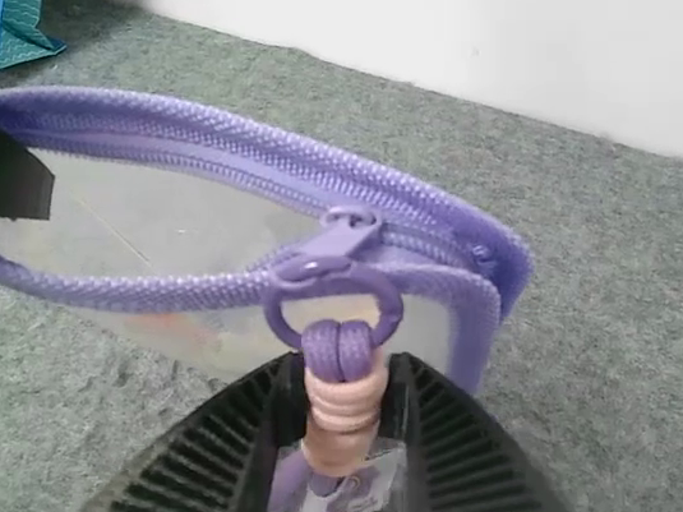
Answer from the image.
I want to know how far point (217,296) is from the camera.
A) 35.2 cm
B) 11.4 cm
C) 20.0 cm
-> B
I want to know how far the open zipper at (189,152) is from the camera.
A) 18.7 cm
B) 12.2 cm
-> B
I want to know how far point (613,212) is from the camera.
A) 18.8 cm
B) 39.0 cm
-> B
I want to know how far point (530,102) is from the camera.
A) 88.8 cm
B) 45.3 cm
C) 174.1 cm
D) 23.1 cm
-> B
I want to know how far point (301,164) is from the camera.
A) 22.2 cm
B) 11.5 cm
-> B
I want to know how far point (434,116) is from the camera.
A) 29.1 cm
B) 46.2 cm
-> B
